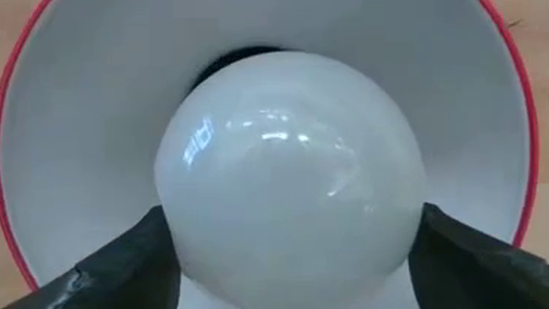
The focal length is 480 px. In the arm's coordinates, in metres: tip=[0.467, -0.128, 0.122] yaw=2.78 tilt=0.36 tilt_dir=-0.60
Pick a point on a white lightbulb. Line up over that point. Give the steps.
White lightbulb: at (291, 178)
Where the gripper would land: (297, 224)
Offset right in the picture ≈ 0.003 m
Offset up in the picture ≈ 0.017 m
Picture right, in the arm's axes = (cos(yaw), sin(yaw)) = (cos(2.78), sin(2.78)) = (-0.935, 0.354)
Picture up, in the arm's axes = (-sin(yaw), cos(yaw)) = (-0.354, -0.935)
Move = offset right × picture right + offset up × picture up = 0.003 × (-0.935, 0.354) + 0.017 × (-0.354, -0.935) = (-0.009, -0.015) m
Goal = tip + move = (0.467, -0.128) + (-0.009, -0.015) = (0.458, -0.143) m
Length of the move = √((-0.009)² + (-0.015)²) = 0.017 m
Already lined up (within 0.02 m)? 0.017 < 0.02, so yes
